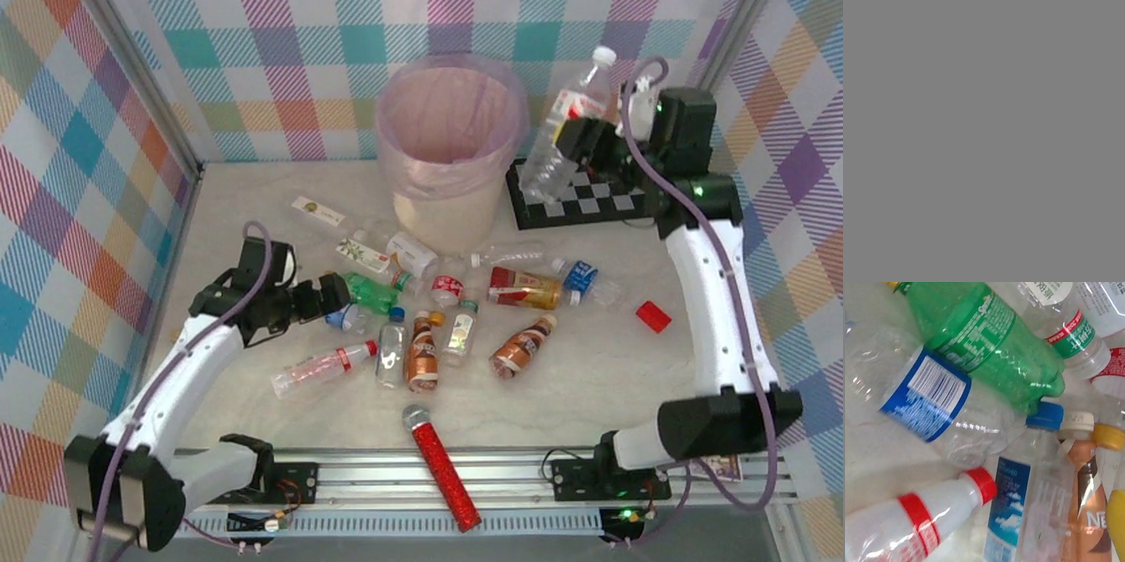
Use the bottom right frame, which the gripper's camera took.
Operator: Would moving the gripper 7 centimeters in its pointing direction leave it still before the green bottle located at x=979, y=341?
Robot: Yes
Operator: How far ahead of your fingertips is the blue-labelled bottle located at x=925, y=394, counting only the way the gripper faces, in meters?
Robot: 0.091 meters
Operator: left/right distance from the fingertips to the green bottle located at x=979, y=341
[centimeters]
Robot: Right 1.2 centimeters
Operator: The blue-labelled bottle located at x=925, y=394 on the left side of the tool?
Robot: Yes
